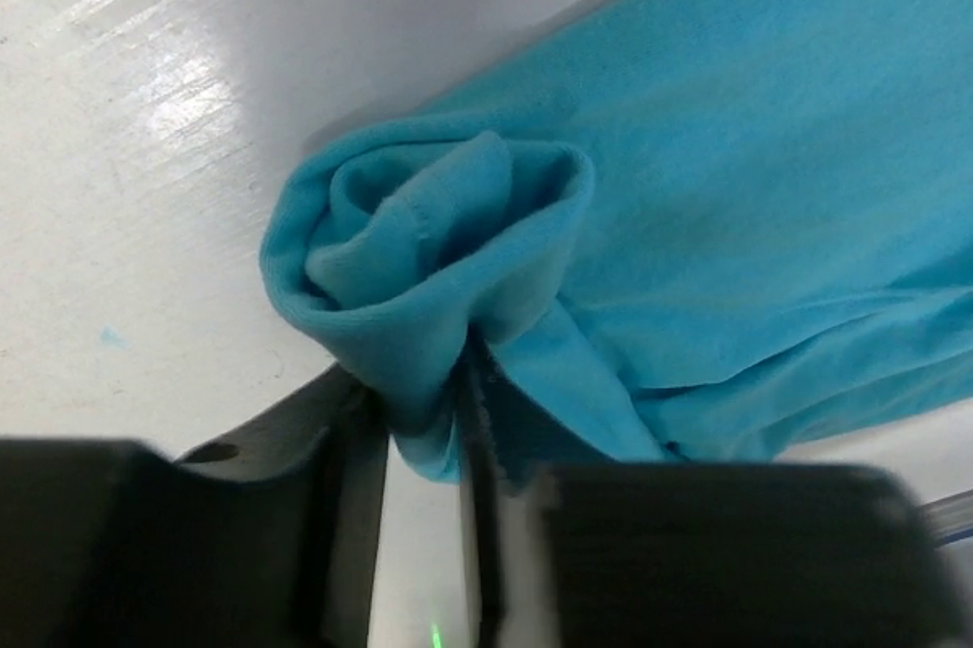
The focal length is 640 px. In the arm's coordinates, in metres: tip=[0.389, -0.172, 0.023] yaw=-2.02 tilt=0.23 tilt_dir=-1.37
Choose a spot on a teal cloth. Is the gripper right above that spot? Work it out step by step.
Teal cloth: at (692, 213)
Spot straight below the gripper: (425, 337)
Offset right in the image: about 0.064 m
Offset up in the image: about 0.023 m
Image right, in the arm's axes = (cos(yaw), sin(yaw)) = (cos(-2.02), sin(-2.02)) = (-0.434, -0.901)
Image up, in the arm's axes = (-sin(yaw), cos(yaw)) = (0.901, -0.434)
Move = offset right * image right + offset up * image up = 0.064 * (-0.434, -0.901) + 0.023 * (0.901, -0.434) = (-0.007, -0.068) m
Target = tip + move = (0.389, -0.172) + (-0.007, -0.068) = (0.382, -0.240) m
Length of the move = sqrt((-0.007)^2 + (-0.068)^2) = 0.068 m
Lined up (within 0.02 m)? 0.068 >= 0.02, so no
